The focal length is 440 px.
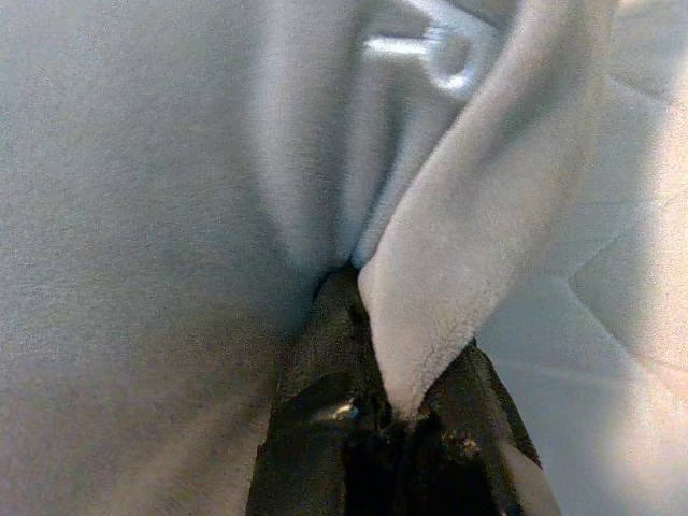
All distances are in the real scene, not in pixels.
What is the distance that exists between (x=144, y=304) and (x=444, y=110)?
0.198ft

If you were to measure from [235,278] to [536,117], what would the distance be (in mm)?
58

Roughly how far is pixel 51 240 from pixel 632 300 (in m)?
0.151

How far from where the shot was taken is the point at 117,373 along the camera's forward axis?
0.237 feet

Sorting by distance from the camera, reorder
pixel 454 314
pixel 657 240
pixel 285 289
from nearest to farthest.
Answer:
pixel 454 314 → pixel 285 289 → pixel 657 240

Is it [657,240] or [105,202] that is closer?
[105,202]

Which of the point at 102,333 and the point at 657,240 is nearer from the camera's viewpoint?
the point at 102,333

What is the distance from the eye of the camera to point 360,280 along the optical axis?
0.257ft

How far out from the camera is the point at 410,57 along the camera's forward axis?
0.073 m

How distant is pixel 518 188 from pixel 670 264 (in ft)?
0.317

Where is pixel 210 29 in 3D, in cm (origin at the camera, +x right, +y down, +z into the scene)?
(-2.3, -3.9, 7.4)

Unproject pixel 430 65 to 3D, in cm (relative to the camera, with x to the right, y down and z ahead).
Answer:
(1.5, -3.2, 7.2)

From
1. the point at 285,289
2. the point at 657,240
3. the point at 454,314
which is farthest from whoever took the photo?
the point at 657,240

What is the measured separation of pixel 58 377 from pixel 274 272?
0.039m

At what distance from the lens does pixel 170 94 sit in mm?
75

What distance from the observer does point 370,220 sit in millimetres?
82

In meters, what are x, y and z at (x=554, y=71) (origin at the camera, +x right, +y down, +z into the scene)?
(0.034, -0.029, 0.069)

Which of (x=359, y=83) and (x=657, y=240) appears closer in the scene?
(x=359, y=83)

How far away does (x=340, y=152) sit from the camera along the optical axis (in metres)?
0.078

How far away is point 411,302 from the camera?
0.214ft

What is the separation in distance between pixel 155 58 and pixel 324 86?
0.030 meters

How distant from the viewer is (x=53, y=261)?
0.070 metres

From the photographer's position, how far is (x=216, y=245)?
7.9 centimetres
